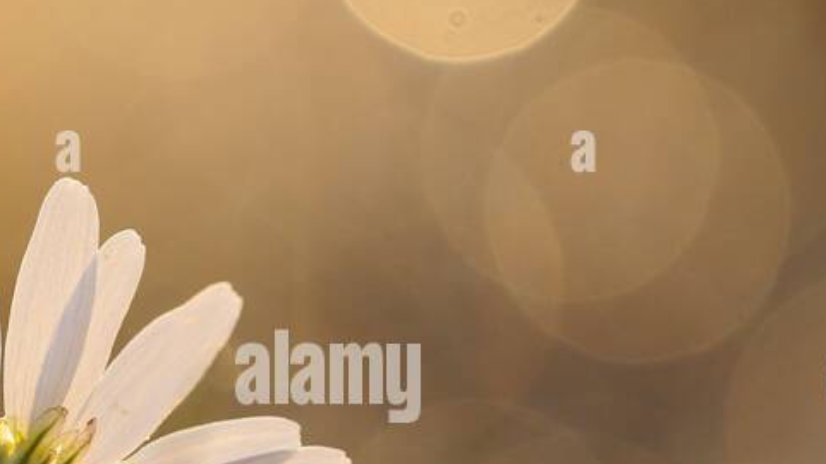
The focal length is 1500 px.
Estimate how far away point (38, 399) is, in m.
0.07
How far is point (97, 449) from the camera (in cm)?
7.4
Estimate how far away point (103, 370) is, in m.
0.07
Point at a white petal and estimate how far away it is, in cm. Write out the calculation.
Pixel: (50, 296)
Edge pixels: (18, 425), (79, 179)
Size in pixels = √((79 - 18)² + (425 - 179)²) = 253 px
Physical size ≈ 1.2 cm
Depth = focal length × physical size / size in pixels = 1500 × 1.2 / 253 = 7.1 cm
